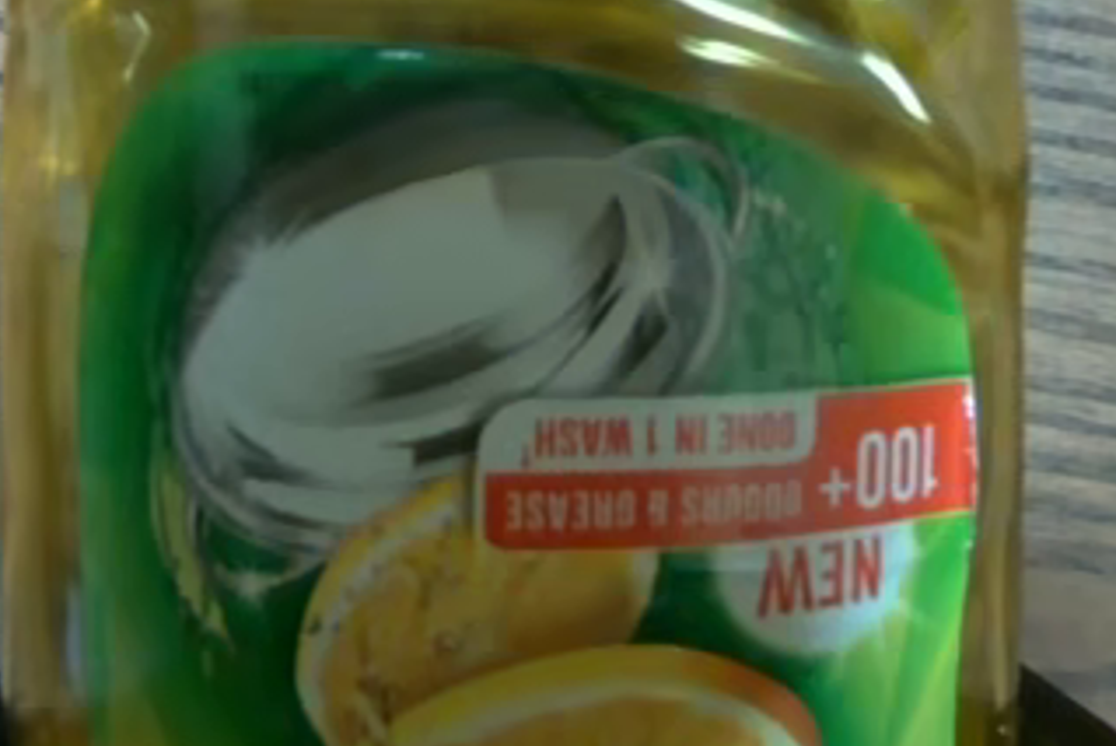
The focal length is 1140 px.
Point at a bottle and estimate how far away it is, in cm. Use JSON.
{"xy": [512, 152], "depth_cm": 6.7}
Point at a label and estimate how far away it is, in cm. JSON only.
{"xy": [530, 383], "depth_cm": 6.5}
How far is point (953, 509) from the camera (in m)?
0.071
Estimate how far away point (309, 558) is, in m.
0.065
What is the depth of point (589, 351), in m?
0.066
